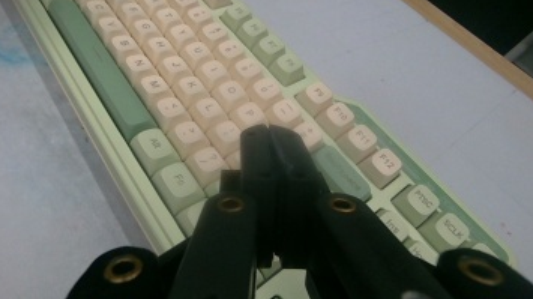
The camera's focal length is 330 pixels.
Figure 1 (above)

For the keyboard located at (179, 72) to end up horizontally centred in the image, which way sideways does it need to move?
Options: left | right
right

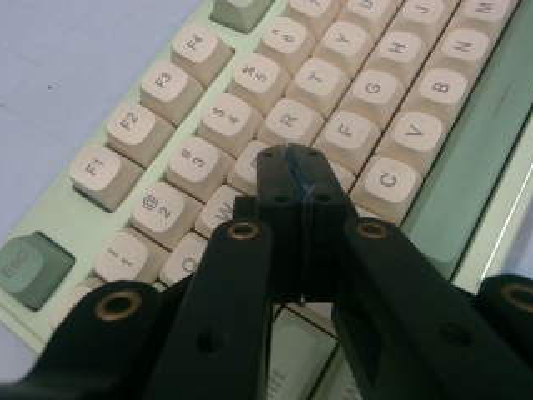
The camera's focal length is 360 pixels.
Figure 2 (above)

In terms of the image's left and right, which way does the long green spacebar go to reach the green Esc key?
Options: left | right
left

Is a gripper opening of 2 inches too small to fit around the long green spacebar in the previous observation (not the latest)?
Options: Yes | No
No

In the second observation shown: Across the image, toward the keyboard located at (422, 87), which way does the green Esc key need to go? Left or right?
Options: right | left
right

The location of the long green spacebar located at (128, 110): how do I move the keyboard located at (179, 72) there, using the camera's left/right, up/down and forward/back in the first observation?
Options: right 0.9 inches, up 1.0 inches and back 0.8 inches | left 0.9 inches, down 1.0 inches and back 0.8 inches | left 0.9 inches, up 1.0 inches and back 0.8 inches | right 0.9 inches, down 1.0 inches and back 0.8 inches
left 0.9 inches, down 1.0 inches and back 0.8 inches

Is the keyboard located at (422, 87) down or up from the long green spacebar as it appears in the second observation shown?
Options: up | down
up

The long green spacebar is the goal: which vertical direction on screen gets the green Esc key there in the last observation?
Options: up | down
up

